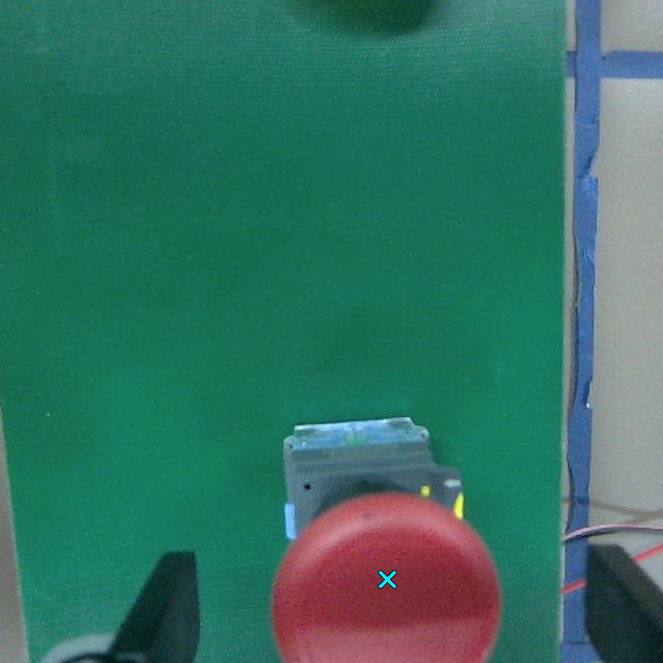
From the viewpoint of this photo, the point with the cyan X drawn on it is 0.145 m away.
